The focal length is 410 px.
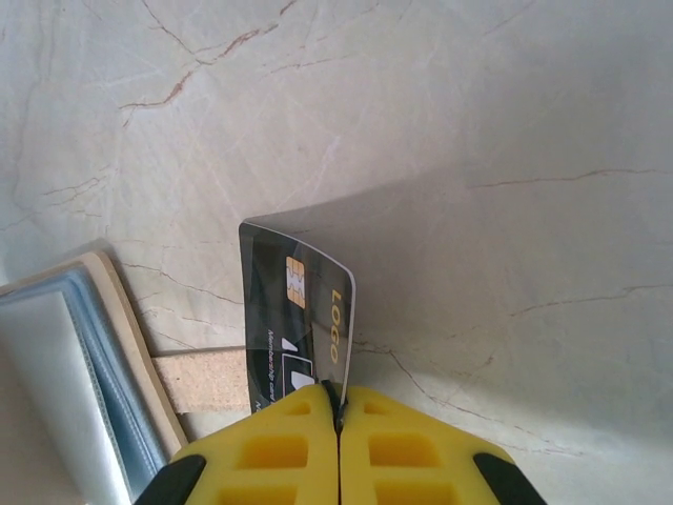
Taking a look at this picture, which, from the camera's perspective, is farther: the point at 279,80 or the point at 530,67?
the point at 279,80

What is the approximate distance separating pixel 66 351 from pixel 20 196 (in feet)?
0.20

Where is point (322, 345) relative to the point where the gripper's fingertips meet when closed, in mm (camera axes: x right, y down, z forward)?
(-4, -13, 8)

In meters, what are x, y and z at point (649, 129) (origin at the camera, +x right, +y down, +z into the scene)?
(0.055, -0.021, 0.071)

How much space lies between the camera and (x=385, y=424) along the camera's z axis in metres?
0.07

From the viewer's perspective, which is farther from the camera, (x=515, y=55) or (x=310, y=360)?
(x=310, y=360)

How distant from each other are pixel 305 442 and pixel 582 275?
6.2 centimetres

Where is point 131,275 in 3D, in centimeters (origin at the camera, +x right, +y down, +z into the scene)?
(-6.8, 0.7, 14.0)

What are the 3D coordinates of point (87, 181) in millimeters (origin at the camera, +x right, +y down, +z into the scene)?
(-80, -24, 135)

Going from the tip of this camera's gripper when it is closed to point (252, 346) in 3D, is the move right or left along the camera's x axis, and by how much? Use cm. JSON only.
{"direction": "left", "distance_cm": 2.5}

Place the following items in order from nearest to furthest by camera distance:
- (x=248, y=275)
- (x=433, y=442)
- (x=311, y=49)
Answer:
(x=433, y=442) → (x=311, y=49) → (x=248, y=275)

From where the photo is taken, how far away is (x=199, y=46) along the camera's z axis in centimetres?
10.3

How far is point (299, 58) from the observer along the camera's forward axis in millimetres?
93

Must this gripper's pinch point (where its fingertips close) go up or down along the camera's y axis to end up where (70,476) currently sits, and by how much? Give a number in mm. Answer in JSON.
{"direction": "down", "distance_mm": 56}

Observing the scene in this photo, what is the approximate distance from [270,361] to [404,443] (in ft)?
0.19

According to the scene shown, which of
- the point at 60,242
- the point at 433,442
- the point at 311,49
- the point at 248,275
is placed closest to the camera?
the point at 433,442

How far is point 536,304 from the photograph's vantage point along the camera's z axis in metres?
0.09

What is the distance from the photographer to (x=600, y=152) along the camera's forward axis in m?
0.07

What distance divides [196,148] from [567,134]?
3.50 inches

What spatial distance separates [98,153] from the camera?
0.425 ft

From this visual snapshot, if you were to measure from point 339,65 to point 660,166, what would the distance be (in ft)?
0.21

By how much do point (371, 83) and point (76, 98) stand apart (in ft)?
0.32

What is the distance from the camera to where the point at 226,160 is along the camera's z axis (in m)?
0.11

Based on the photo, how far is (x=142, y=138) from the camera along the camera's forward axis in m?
0.12

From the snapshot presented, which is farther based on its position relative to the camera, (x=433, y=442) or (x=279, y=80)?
(x=279, y=80)

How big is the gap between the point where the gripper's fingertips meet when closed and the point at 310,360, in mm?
17

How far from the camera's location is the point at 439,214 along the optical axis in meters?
0.09
